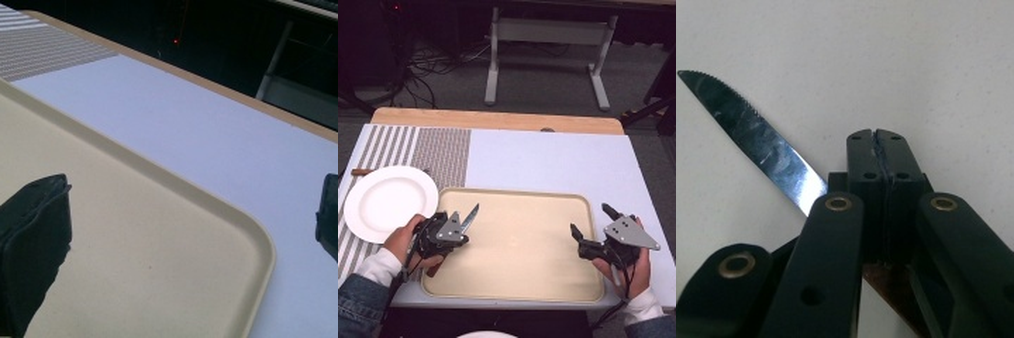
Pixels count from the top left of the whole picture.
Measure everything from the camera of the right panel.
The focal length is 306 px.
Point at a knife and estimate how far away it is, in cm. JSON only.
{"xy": [755, 138], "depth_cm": 12.0}
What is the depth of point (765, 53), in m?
0.13
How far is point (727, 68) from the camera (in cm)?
13.4
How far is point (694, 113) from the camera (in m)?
0.13
